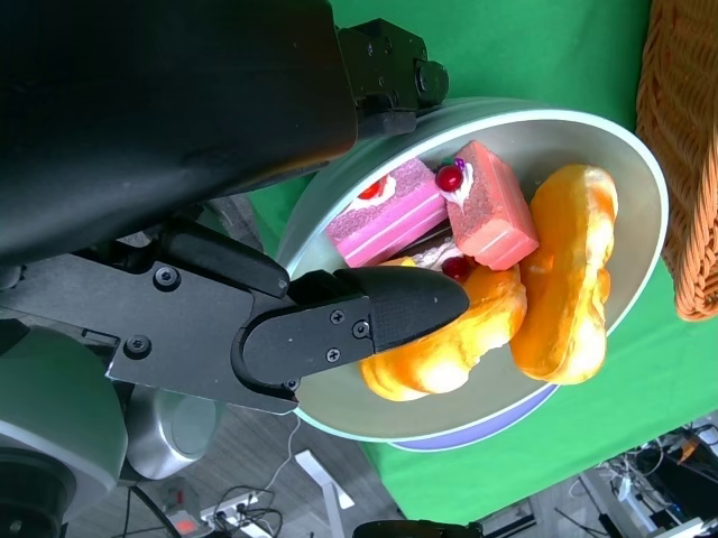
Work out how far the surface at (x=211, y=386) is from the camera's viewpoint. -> Looking through the camera, the surface at (x=211, y=386) is about 11.0cm away.
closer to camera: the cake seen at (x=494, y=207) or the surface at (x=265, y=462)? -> The cake seen at (x=494, y=207) and the surface at (x=265, y=462) differ in depth, and the closer of them is the cake seen at (x=494, y=207).
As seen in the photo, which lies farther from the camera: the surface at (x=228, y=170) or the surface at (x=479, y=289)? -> Of the surface at (x=228, y=170) and the surface at (x=479, y=289), the one farther from the camera is the surface at (x=479, y=289).
